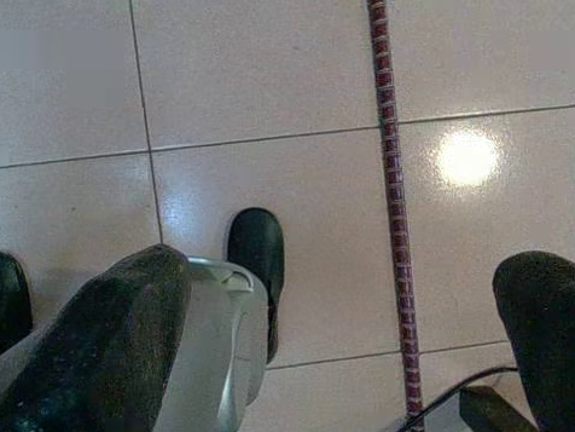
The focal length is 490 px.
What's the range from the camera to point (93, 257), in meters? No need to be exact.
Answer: 0.64m
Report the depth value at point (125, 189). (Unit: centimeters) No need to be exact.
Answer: 64cm
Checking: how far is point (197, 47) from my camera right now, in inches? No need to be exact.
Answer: 25in
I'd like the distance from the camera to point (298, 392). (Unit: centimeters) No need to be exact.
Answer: 65cm
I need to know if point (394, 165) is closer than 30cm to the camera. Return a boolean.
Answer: false
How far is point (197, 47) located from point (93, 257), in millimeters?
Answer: 302mm
